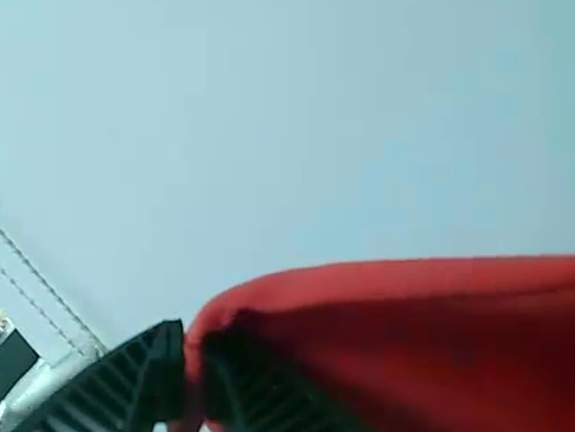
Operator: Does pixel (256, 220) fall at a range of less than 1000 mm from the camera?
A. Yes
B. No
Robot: A
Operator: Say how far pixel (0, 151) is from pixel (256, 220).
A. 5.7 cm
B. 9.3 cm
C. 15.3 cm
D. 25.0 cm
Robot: D
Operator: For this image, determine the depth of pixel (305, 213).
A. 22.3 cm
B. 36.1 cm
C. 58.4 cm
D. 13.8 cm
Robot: C
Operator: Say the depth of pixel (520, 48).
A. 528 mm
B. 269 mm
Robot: A
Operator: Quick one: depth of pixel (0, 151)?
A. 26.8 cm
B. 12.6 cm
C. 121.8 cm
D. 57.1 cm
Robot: D
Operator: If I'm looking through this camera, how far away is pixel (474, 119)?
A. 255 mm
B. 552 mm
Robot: B
